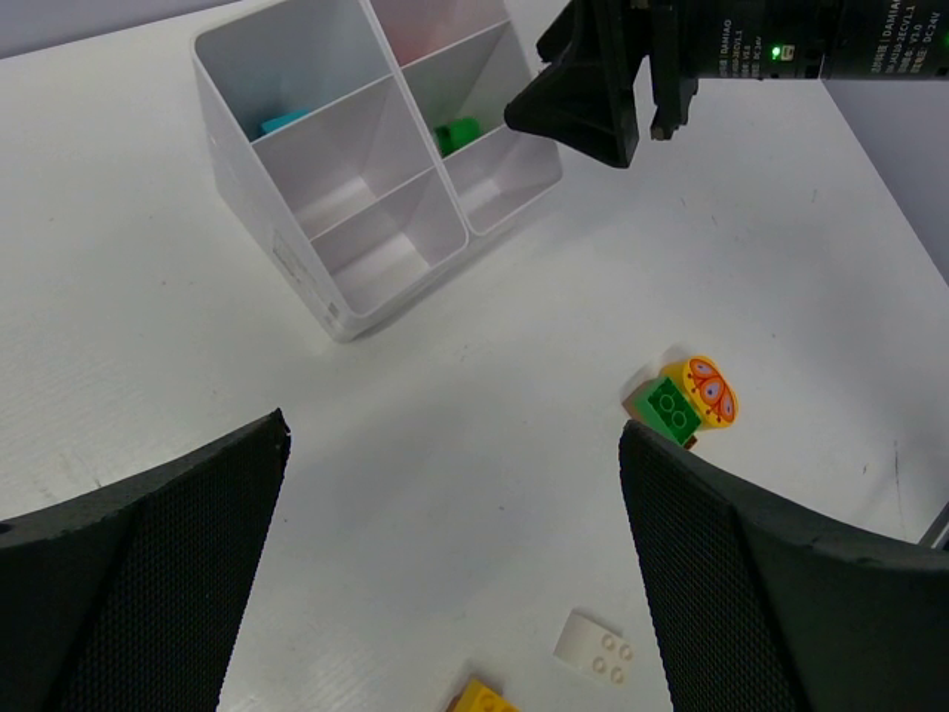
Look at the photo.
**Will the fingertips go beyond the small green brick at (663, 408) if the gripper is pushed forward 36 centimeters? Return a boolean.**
True

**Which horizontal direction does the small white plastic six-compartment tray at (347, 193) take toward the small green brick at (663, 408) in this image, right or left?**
right

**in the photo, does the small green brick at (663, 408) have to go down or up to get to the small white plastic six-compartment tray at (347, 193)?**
up

